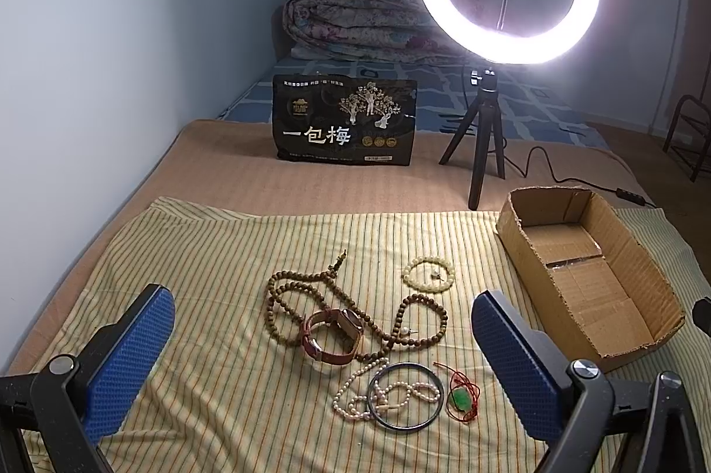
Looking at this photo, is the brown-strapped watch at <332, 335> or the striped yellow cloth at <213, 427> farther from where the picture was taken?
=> brown-strapped watch
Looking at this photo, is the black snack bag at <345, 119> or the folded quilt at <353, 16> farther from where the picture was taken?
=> folded quilt
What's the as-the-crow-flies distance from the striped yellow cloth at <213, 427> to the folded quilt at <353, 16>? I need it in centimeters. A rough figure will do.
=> 120
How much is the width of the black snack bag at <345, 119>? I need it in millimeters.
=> 144
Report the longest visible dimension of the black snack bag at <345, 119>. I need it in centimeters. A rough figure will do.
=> 23
